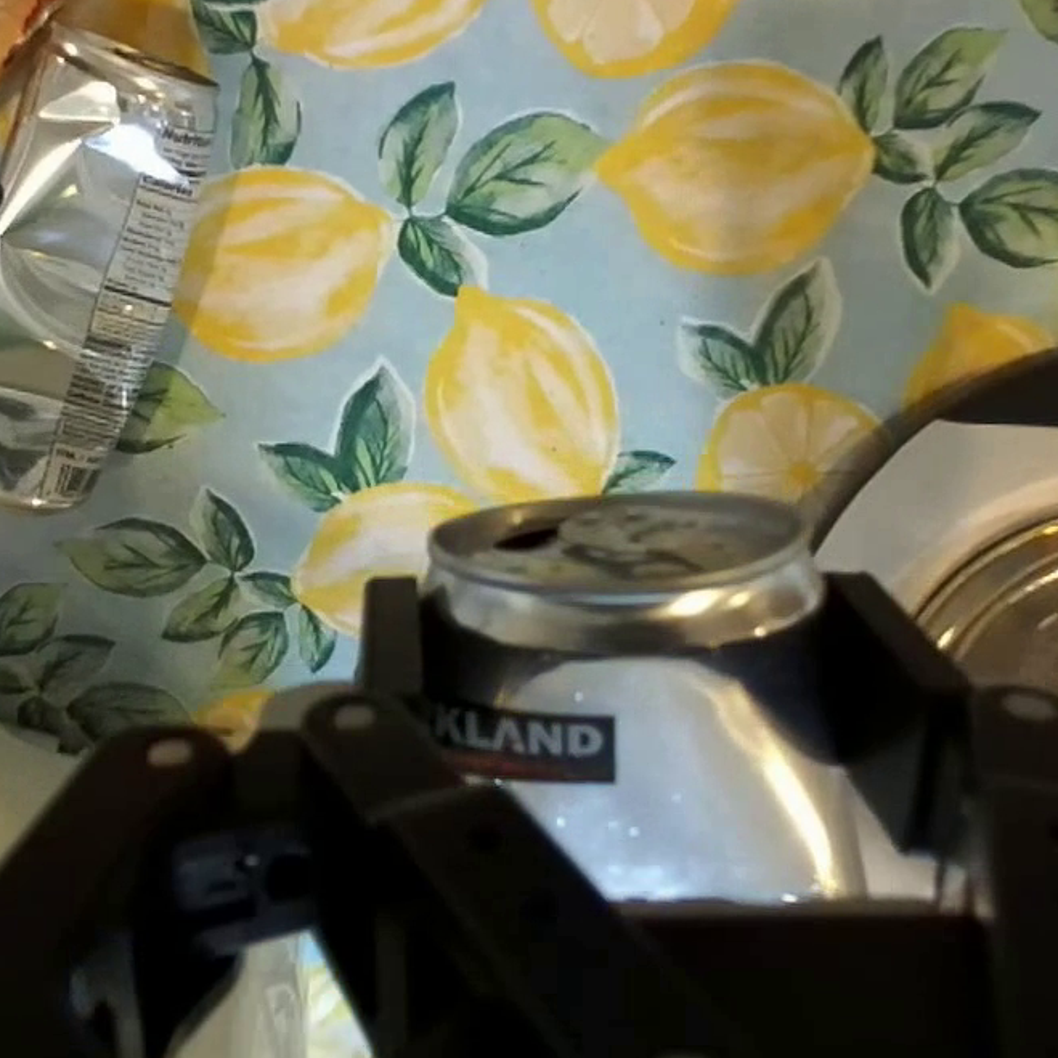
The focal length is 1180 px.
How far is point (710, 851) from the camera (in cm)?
14.4
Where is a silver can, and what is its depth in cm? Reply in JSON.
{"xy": [92, 201], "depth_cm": 36.5}
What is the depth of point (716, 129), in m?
0.400
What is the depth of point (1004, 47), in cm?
39.2
